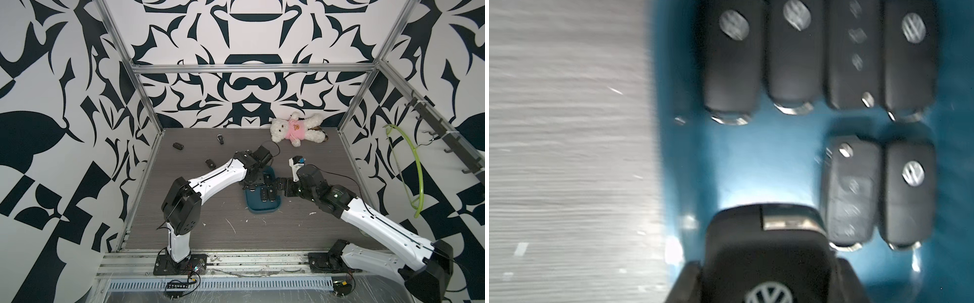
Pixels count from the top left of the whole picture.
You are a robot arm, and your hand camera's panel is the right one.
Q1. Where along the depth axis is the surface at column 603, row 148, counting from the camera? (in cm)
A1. Somewhere near 19.9 cm.

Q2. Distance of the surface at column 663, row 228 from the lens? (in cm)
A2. The depth is 21.5 cm.

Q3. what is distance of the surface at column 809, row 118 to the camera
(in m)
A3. Estimated at 0.192 m.

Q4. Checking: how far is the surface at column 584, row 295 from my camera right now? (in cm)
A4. I'd say 22.6 cm.

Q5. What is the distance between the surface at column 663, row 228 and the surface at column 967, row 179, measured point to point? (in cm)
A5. That's roughly 17.2 cm.

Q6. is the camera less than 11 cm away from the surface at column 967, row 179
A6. No

